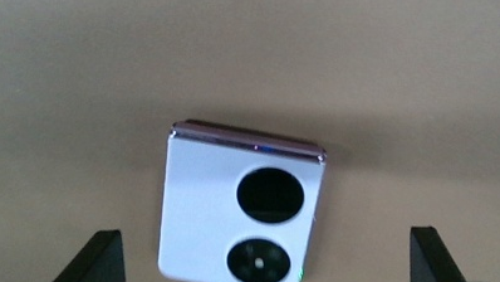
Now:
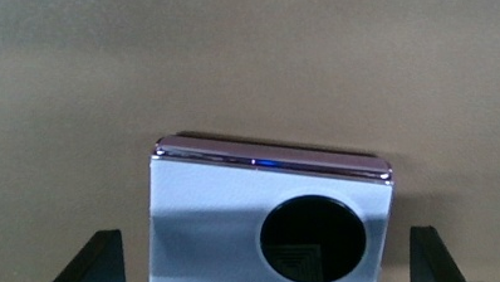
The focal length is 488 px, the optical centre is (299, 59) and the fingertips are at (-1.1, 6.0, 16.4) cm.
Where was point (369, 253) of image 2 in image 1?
[306, 206]
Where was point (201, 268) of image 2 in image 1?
[197, 211]
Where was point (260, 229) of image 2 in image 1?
[237, 187]
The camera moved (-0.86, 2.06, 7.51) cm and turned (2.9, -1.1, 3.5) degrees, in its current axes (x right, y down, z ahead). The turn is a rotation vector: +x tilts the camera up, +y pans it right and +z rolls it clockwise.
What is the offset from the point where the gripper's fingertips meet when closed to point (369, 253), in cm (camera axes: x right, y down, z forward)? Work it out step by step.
Same point in image 1: (306, 206)
Lens distortion: small
With the camera's turn undone = (306, 206) rotated by (-2.9, 1.1, -3.5) degrees = (325, 232)
Shift in x = 325 - 369 = -44 px
Pixels from centre = 325 - 299 = 26 px
Depth = (focal length × move right - pixels from centre × move ahead) / shift = (488 × (-0.86) - 26 × 7.51) / (-44) = (-419.68 - 195.26) / (-44) = -614.94 / (-44) = 14.0 cm
Right of the camera = (x - centre x) × depth / focal length = (369 - 299) × 14.0 / 488 = 2.0 cm
Down from the camera = (y - centre y) × depth / focal length = (253 - 59) × 14.0 / 488 = 5.6 cm
From the fingertips = (right, down, depth) - fingertips = (2.0, 5.6, 14.0) - (-1.1, 6.0, 16.4) = (3.1, -0.4, -2.4) cm
Between the fingers? maybe
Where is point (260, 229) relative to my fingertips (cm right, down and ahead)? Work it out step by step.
Same point in image 1: (237, 187)
Lens distortion: small
With the camera's turn undone = (237, 187) rotated by (-2.9, 1.1, -3.5) degrees = (254, 217)
Shift in y = 217 - 229 = -12 px
Pixels from centre = 217 - 59 = 158 px
Depth = (focal length × move down - pixels from centre × move ahead) / shift = (488 × 2.06 - 158 × 7.51) / (-12) = (1005.28 - 1186.58) / (-12) = -181.3 / (-12) = 15.1 cm
Right of the camera = (x - centre x) × depth / focal length = (260 - 299) × 15.1 / 488 = -1.2 cm
Down from the camera = (y - centre y) × depth / focal length = (229 - 59) × 15.1 / 488 = 5.3 cm
From the fingertips = (right, down, depth) - fingertips = (-1.2, 5.3, 15.1) - (-1.1, 6.0, 16.4) = (-0.1, -0.7, -1.3) cm
Between the fingers? yes
